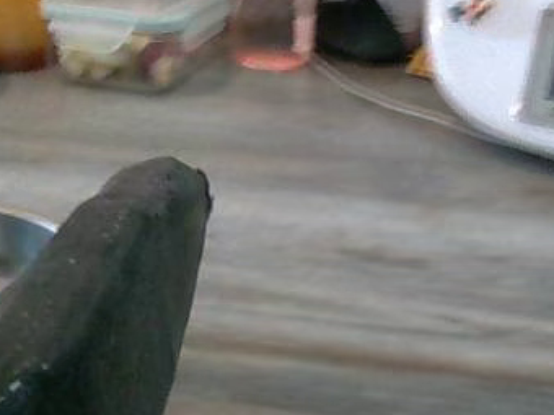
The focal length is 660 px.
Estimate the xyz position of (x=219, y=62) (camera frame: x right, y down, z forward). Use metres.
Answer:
(-0.049, -0.124, 0.556)

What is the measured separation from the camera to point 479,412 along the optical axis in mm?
219

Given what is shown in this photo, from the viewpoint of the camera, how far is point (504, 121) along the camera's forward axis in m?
0.399

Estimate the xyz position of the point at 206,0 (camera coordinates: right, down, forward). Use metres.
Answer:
(-0.056, -0.164, 0.516)

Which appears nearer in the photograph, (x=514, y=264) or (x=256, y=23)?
(x=514, y=264)

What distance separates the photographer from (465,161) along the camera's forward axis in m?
0.406

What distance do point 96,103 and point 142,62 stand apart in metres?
0.045

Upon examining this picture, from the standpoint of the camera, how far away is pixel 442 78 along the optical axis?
419 millimetres

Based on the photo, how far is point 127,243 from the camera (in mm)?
74

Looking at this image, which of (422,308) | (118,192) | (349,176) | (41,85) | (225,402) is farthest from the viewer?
(41,85)

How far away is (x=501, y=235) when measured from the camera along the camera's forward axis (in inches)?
12.81

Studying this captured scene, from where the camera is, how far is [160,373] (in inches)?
3.27

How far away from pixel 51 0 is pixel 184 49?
3.92 inches

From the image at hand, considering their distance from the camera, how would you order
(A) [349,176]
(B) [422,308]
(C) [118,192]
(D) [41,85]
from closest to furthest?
(C) [118,192]
(B) [422,308]
(A) [349,176]
(D) [41,85]

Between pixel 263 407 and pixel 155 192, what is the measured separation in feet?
0.491

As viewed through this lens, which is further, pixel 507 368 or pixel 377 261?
pixel 377 261

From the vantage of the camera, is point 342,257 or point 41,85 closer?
point 342,257

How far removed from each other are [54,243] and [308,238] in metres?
0.242

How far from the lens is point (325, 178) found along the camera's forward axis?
1.221 ft

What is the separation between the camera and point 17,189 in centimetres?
34.4

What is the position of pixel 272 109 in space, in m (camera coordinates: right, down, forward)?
(-0.003, -0.071, 0.469)

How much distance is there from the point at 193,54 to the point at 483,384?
35.1cm

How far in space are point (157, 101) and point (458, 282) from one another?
0.874 feet
